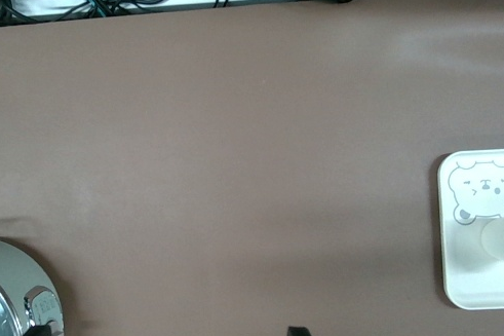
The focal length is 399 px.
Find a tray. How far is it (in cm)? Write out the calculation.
Location: (462, 290)
Opposite edges: (478, 150), (478, 309)
Apparent span = 309 − 150 = 159 px
Actual span ≈ 22.3 cm
Depth = focal length × actual span ÷ apparent span = 399 × 22.3 ÷ 159 = 56.0 cm
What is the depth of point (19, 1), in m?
0.61
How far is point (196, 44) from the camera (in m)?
0.59
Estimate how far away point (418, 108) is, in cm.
57.1
